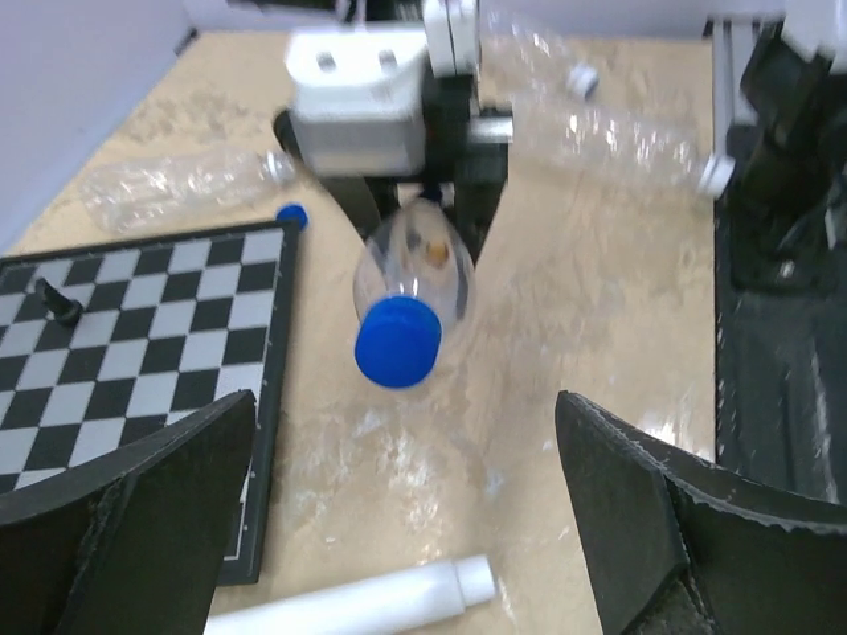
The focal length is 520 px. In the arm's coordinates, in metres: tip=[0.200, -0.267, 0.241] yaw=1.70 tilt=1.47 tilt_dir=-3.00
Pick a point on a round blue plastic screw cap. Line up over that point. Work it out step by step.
Round blue plastic screw cap: at (399, 340)
Where the gripper would land: (470, 555)
Error right in the image ≈ -0.005 m
Error up in the image ≈ 0.033 m
Image right, in the arm's axes = (cos(yaw), sin(yaw)) = (cos(1.70), sin(1.70)) = (-0.129, 0.992)
Image up, in the arm's axes = (-sin(yaw), cos(yaw)) = (-0.992, -0.129)
Move = error right × image right + error up × image up = -0.005 × (-0.129, 0.992) + 0.033 × (-0.992, -0.129) = (-0.032, -0.009) m
Target = tip + move = (0.200, -0.267) + (-0.032, -0.009) = (0.168, -0.276) m
Length of the move = √((-0.032)² + (-0.009)²) = 0.033 m
Lined up already (within 0.02 m)? 0.033 ≥ 0.02, so no
